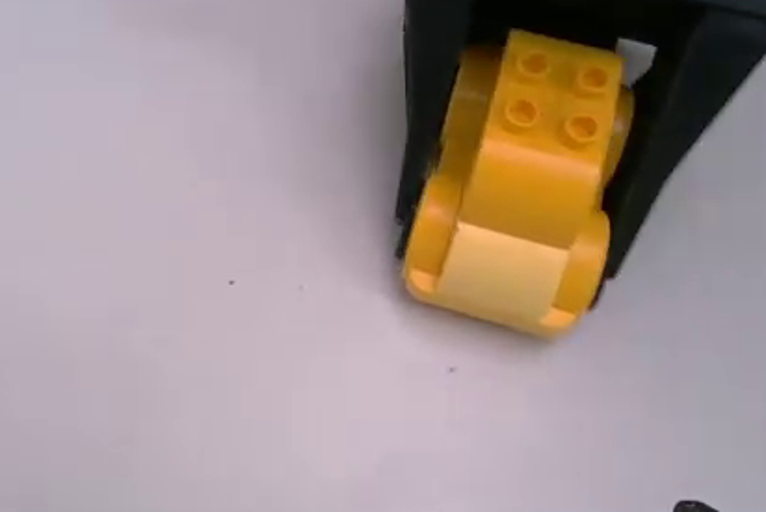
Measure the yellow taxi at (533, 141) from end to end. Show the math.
Real size ≈ 8.3 cm
Edges: (489, 321), (559, 39)
Apparent size = √((559 − 489)² + (321 − 39)²) = 291 px
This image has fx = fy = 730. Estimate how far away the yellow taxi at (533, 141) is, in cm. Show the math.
Distance = focal length × real size / apparent size = 730 × 8.3 / 291 = 20.8 cm
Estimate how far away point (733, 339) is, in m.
0.235
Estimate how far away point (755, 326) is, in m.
0.236
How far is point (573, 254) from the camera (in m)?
0.207
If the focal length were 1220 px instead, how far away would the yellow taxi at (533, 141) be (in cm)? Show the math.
Distance = focal length × real size / apparent size = 1220 × 8.3 / 291 = 34.8 cm
